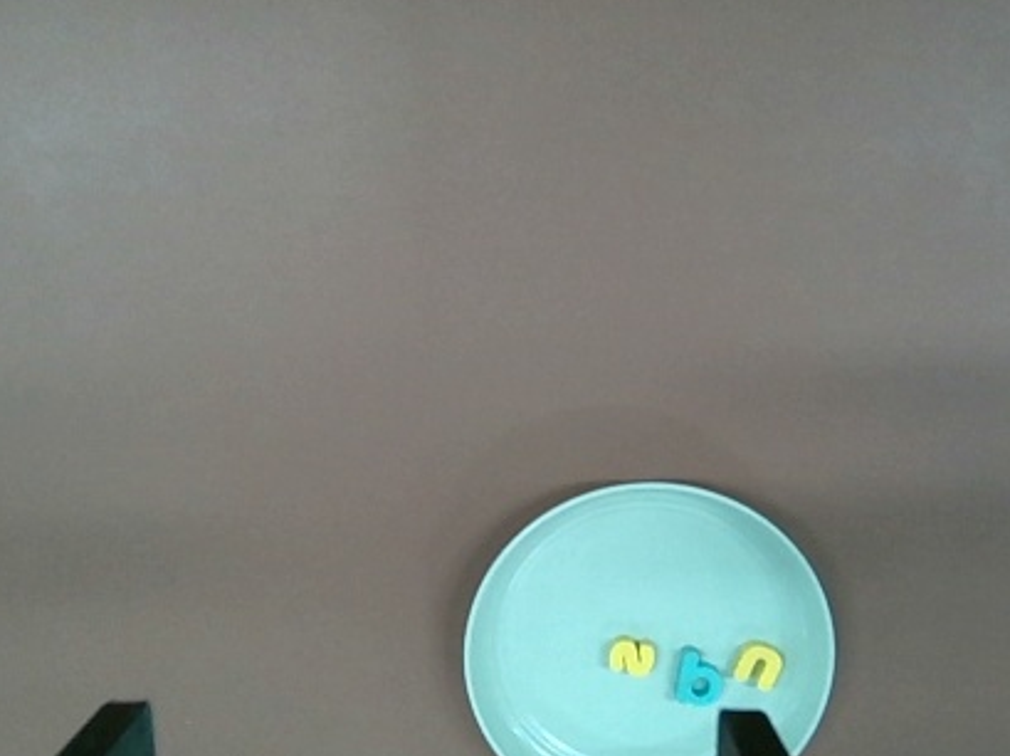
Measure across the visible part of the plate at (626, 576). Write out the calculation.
Actual span ≈ 19.7 cm
Edge pixels: (499, 754), (794, 546)
Span in the image = sqrt((794 - 499)^2 + (754 - 546)^2) = 361 px
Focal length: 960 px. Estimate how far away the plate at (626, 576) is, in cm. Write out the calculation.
Depth = focal length * actual span / span in the image = 960 * 19.7 / 361 = 52.4 cm
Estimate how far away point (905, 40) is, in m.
0.477
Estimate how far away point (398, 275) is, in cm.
50.5
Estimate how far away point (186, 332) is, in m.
0.515
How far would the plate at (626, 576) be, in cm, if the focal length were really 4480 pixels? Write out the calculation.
Depth = focal length * actual span / span in the image = 4480 * 19.7 / 361 = 244.5 cm
